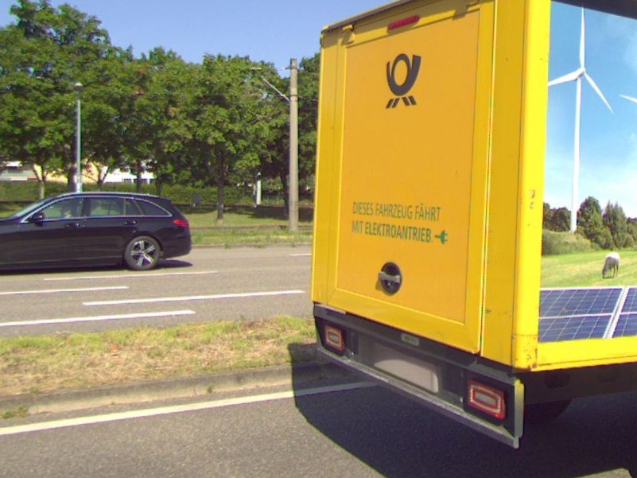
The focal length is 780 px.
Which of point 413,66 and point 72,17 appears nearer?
point 413,66

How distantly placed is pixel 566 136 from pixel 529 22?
0.44m

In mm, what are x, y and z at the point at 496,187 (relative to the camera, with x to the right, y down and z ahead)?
(646, -179, 2776)

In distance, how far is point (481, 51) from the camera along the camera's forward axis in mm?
2675

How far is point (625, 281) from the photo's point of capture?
306 cm

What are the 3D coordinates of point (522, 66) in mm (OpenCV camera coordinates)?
(748, -603, 2778)

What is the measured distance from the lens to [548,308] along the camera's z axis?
290 cm

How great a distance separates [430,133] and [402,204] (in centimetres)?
26

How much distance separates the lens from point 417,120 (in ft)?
8.54

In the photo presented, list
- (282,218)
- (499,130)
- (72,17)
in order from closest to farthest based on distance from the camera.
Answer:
(282,218), (499,130), (72,17)

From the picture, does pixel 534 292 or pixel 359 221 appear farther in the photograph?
pixel 534 292

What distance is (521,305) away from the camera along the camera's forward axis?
9.30 feet

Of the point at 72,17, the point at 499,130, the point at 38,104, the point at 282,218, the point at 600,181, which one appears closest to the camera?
the point at 282,218

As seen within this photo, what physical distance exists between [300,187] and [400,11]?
66cm

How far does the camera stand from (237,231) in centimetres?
238

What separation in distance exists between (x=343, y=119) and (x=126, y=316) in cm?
655

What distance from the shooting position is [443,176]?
265 cm

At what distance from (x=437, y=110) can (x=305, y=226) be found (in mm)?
620

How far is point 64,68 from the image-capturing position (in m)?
36.9

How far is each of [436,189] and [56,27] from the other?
136ft

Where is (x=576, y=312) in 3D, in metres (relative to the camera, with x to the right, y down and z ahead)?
(1.00, 0.27, 2.98)

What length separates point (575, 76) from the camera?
288 cm

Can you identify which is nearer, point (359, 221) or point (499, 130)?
point (359, 221)
